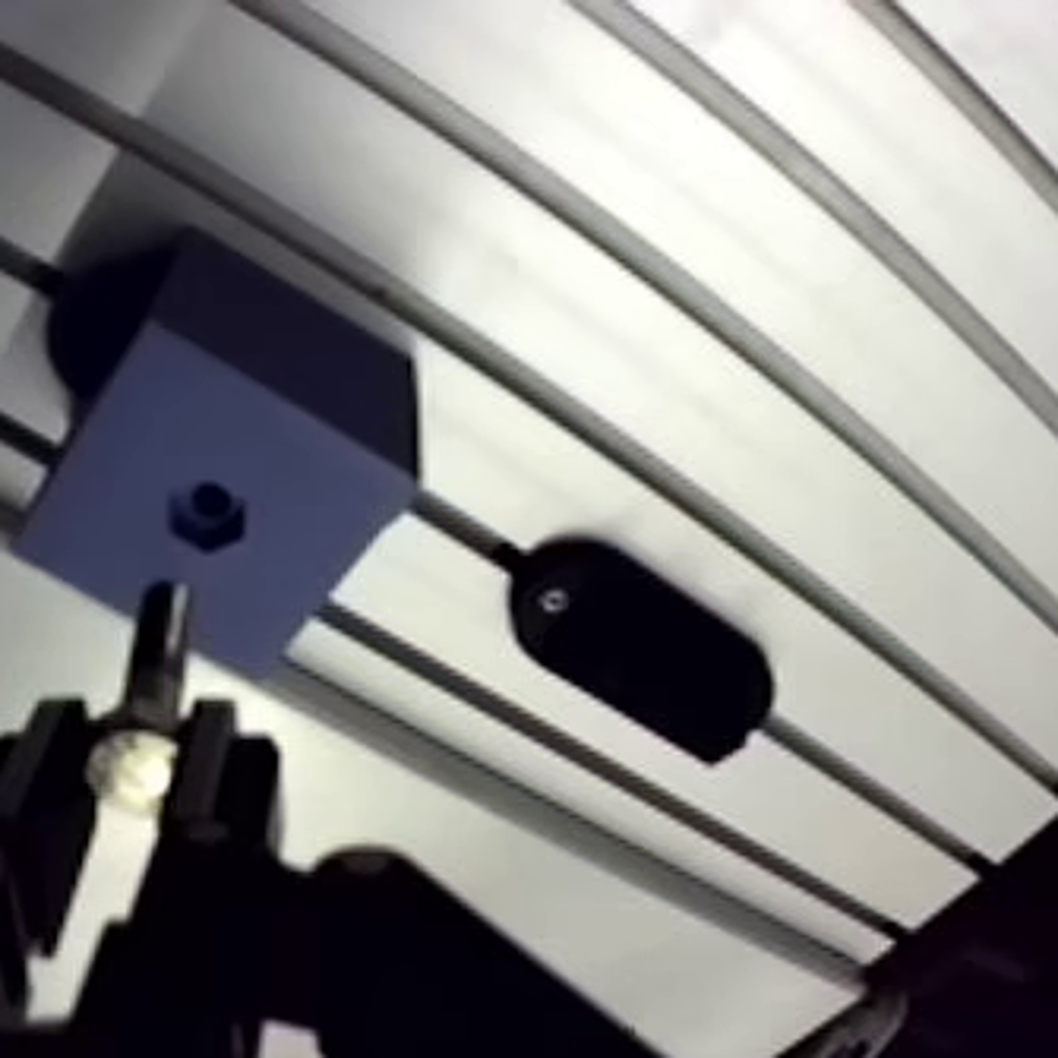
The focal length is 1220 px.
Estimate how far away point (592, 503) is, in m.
0.365
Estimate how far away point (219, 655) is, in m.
0.314
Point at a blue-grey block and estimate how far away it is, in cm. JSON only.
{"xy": [251, 402], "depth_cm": 27.4}
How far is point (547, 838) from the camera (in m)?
0.436
